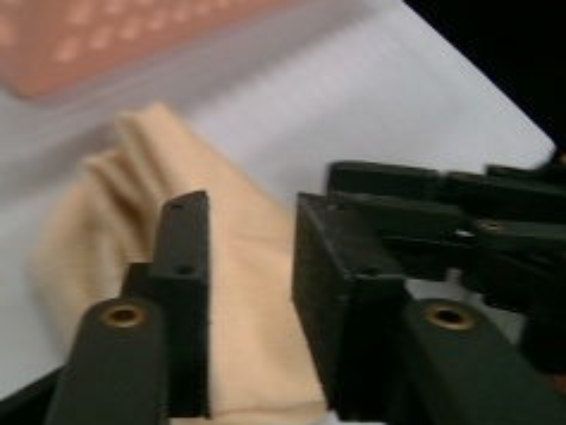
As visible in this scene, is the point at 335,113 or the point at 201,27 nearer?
the point at 201,27

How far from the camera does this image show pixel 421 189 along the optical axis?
0.641 feet

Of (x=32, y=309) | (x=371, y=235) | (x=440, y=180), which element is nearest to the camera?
(x=371, y=235)

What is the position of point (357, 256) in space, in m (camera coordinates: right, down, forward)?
(0.011, 0.007, 0.084)

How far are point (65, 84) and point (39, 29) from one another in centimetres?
3.5

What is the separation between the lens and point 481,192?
200 millimetres

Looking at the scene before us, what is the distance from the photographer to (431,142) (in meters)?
0.304

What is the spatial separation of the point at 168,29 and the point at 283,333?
13.0cm

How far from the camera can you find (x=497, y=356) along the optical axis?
70 mm

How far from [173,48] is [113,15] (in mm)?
61

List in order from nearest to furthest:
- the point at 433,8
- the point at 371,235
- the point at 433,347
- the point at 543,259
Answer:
the point at 433,347 < the point at 371,235 < the point at 543,259 < the point at 433,8

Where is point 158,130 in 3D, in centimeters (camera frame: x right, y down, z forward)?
(-4.1, -2.7, 16.6)

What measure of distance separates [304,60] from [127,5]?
0.421 ft

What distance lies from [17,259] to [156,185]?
0.046 meters

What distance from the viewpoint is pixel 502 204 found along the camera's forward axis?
199mm

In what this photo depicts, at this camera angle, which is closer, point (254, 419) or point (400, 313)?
point (400, 313)

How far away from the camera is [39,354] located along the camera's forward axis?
125 millimetres

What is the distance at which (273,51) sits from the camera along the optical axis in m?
0.269

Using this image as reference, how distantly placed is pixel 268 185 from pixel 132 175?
66 mm

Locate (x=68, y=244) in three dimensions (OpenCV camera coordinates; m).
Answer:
(-0.060, 0.009, 0.138)

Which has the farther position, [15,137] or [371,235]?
[15,137]

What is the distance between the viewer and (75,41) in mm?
160

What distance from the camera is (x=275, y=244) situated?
7.15 inches
